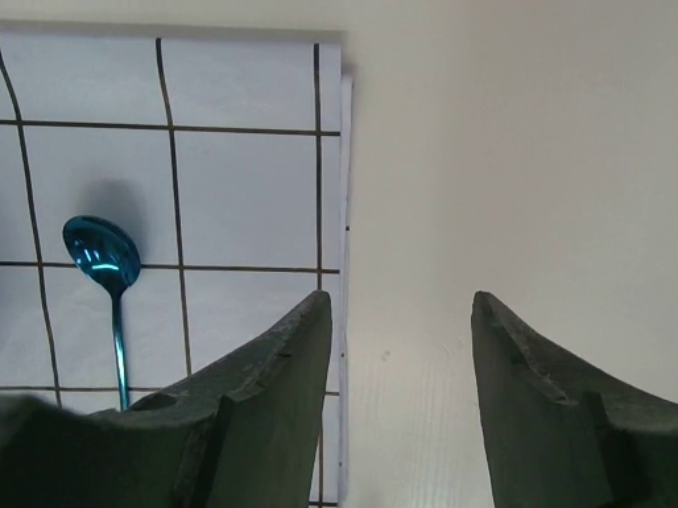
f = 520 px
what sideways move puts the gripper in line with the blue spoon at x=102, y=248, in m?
left by 0.163 meters
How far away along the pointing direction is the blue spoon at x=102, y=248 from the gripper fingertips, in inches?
3.6 inches
